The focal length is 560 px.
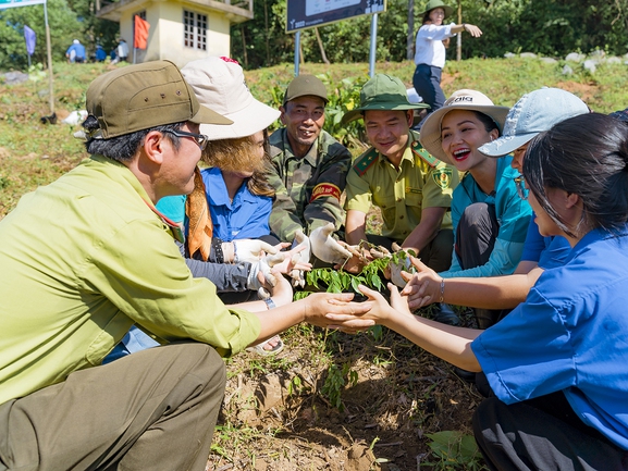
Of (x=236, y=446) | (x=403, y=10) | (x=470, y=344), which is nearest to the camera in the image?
(x=470, y=344)

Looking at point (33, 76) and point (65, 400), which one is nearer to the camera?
point (65, 400)

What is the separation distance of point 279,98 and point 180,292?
5.37 m

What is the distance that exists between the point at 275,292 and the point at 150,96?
1104mm

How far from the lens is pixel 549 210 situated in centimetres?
167

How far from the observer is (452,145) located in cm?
297

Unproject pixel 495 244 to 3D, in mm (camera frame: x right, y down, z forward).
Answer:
(890, 43, 2713)

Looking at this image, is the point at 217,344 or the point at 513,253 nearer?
the point at 217,344

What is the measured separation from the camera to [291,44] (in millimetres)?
24401

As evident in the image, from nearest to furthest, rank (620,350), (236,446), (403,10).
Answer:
(620,350), (236,446), (403,10)

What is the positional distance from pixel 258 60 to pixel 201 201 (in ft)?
82.2

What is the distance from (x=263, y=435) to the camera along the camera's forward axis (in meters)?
2.62

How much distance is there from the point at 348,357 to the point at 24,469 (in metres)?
1.91

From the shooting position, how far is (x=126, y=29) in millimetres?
21910

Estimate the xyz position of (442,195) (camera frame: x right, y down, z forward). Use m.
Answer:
(0.81, -0.25, 3.51)

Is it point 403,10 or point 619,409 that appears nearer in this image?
point 619,409

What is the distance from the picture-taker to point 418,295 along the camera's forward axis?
259cm

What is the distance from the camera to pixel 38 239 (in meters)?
1.64

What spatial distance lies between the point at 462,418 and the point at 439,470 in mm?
424

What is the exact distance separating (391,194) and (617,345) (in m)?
2.38

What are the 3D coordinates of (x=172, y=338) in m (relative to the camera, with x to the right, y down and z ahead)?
(-0.50, 0.37, 1.98)

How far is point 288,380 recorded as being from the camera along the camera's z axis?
2966 mm

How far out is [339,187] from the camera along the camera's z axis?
12.9ft
